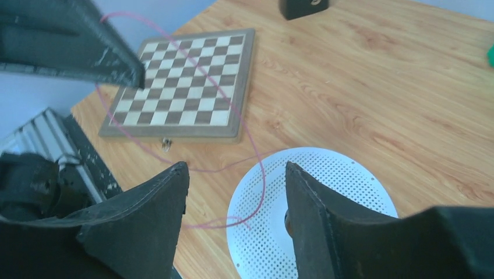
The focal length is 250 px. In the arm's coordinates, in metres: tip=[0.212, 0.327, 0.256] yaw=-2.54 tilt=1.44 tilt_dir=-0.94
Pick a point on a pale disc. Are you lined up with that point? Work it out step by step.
Pale disc: at (261, 244)
Going straight down, the gripper lands at: (269, 231)
Gap right in the picture ≈ -0.010 m
Gap up in the picture ≈ -0.014 m
Picture right, in the arm's axes = (cos(yaw), sin(yaw)) = (cos(-2.54), sin(-2.54)) = (-0.824, -0.566)
Picture up, in the arm's axes = (-sin(yaw), cos(yaw)) = (0.566, -0.824)
Move = gap right * picture right + gap up * picture up = -0.010 * (-0.824, -0.566) + (-0.014) * (0.566, -0.824) = (0.000, 0.017) m
New position = tip + move = (0.212, 0.327) + (0.000, 0.017) = (0.212, 0.344) m
Distance to move = sqrt(0.000^2 + 0.017^2) = 0.017 m
Lined up (within 0.02 m)? 0.017 < 0.02, so yes
